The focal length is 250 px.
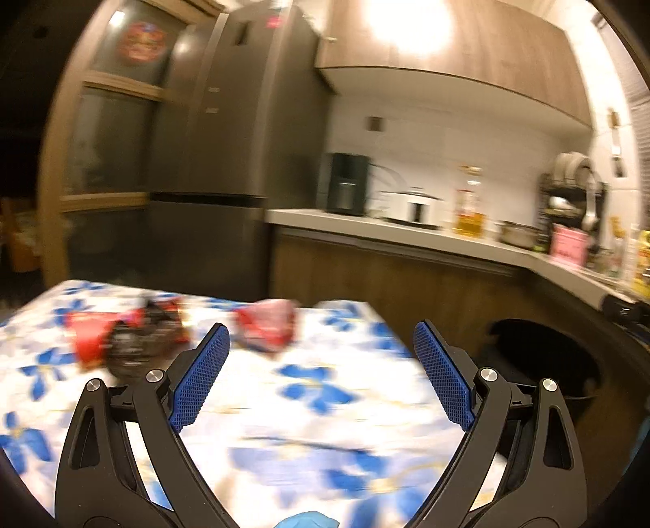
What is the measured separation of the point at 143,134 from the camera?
96.5 cm

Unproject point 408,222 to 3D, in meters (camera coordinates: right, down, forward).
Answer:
(0.364, -0.152, 0.987)

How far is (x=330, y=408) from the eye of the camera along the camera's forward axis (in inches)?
9.05

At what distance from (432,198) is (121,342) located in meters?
1.09

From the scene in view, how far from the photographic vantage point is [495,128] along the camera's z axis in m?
1.02

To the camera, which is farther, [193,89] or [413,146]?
[413,146]

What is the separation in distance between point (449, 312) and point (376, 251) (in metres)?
0.35

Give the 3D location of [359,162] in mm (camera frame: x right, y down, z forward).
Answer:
(182, -466, 1128)

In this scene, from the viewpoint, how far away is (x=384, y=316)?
0.86 metres

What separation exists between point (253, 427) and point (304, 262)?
75.7 cm

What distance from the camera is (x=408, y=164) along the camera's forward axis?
1238 mm

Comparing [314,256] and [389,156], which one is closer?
[314,256]

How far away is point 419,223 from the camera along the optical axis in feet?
3.20

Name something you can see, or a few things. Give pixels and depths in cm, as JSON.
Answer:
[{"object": "blue-flowered cloth", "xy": [325, 418], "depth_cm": 21.2}, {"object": "tall dark fridge", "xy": [244, 163], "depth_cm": 78.2}]

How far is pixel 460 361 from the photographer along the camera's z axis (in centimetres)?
7.5

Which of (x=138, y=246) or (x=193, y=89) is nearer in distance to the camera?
(x=193, y=89)

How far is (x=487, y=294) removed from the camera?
726 millimetres

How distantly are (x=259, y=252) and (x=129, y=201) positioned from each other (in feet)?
2.63
